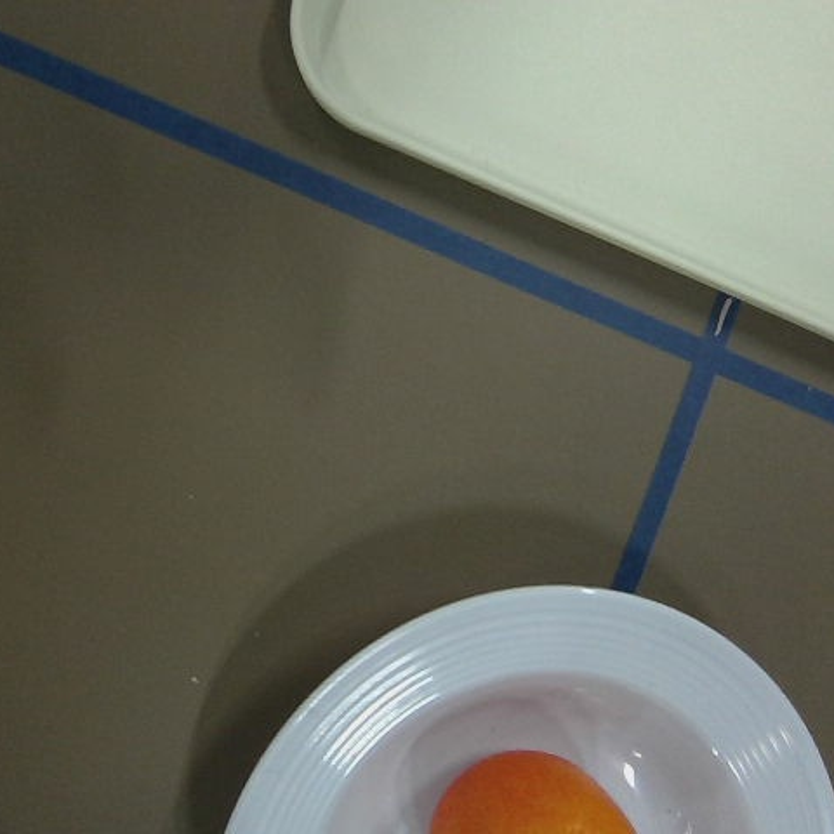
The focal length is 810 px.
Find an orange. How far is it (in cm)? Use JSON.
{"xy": [520, 791], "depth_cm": 25.7}
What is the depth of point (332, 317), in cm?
28.1
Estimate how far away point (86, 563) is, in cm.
27.1
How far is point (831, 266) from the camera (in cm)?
30.4
